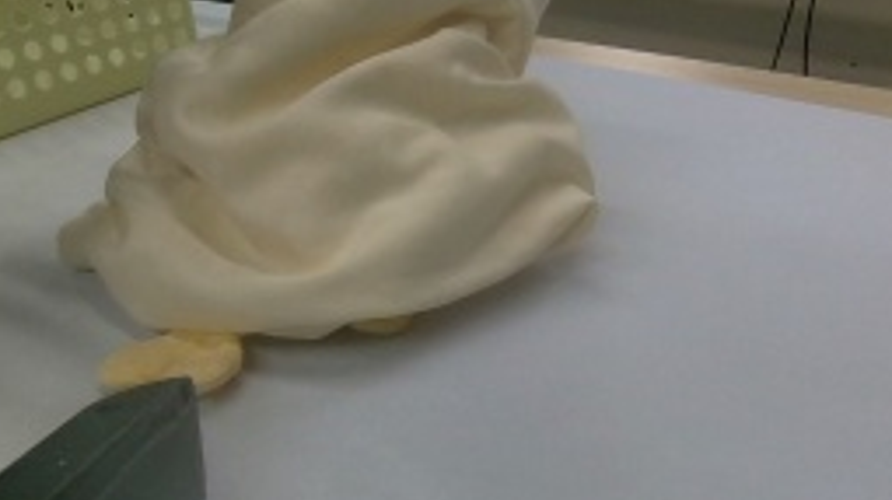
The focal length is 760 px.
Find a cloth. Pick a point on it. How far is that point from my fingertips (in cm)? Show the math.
Where the fingertips would meet: pixel (541, 400), depth ≈ 11.2 cm
Cloth: pixel (351, 176), depth ≈ 23.1 cm
Forward = object depth − fingertip depth = 23.1 − 11.2 = 11.9 cm
Right of the fingertips ≈ -4.8 cm
Down from the fingertips ≈ -6.1 cm
Distance = √(forward² + right² + down²) = √(11.9² + (-4.8)² + (-6.1)²) = 14.2 cm
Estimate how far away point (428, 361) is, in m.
0.24
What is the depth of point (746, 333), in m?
0.24
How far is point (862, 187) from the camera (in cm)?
31.2
